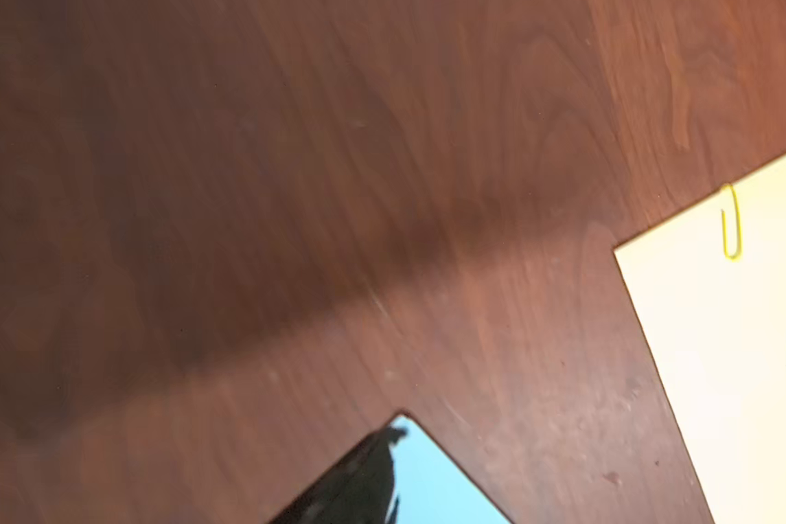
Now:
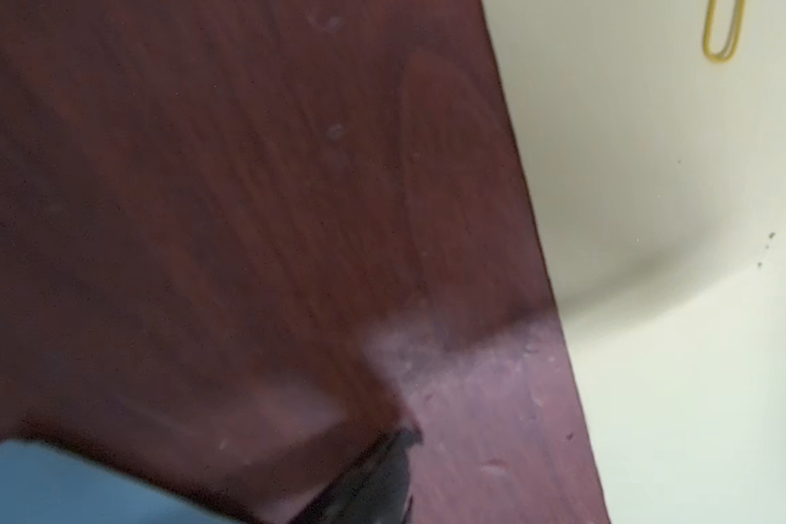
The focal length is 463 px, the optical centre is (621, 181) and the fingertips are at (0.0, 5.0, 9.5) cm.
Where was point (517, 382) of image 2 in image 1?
[628, 416]
